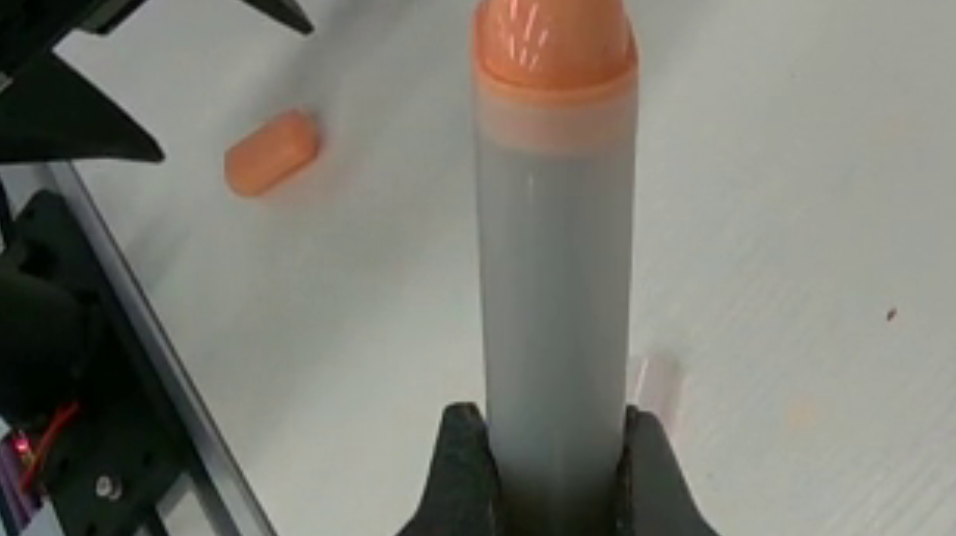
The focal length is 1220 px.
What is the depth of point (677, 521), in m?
0.109
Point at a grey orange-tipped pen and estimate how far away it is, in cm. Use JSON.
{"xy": [552, 35], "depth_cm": 9.4}
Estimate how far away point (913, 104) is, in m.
0.354
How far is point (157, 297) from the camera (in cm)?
53.3
